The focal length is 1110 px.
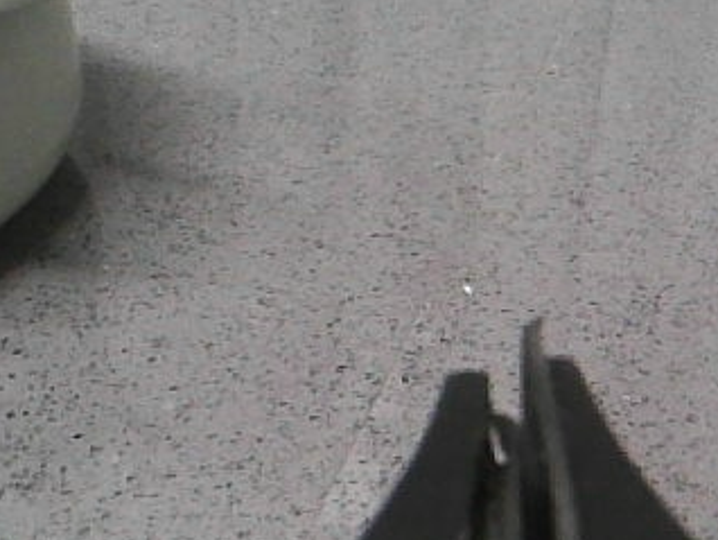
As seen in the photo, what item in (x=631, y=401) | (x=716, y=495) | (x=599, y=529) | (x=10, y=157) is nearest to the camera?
(x=599, y=529)

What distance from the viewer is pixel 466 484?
90 millimetres

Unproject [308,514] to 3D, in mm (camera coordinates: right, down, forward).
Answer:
(-14, 70, 340)

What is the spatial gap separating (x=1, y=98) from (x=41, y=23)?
0.030m

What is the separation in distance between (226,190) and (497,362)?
14.8cm

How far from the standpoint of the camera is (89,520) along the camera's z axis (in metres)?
0.339

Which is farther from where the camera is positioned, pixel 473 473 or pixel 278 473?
pixel 278 473

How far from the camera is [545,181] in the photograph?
0.484 metres

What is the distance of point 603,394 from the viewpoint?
379 mm

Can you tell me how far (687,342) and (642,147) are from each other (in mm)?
140

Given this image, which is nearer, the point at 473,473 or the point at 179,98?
the point at 473,473

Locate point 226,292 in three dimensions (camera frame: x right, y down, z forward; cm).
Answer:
(-4.8, 0.8, 42.2)

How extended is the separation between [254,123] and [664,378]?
0.759ft

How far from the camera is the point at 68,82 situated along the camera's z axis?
43.5 centimetres

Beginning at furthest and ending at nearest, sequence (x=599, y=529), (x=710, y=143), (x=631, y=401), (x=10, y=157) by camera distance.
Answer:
(x=710, y=143)
(x=10, y=157)
(x=631, y=401)
(x=599, y=529)

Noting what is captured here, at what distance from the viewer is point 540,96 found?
550mm

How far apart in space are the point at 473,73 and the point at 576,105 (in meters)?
0.058

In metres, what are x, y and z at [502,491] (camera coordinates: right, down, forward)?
(0.012, 0.018, 0.095)

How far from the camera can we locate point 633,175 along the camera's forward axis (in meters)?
0.491

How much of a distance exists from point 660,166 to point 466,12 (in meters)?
0.181

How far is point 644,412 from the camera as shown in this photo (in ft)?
1.220

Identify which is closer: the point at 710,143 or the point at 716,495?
the point at 716,495

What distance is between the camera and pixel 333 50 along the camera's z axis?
0.582m
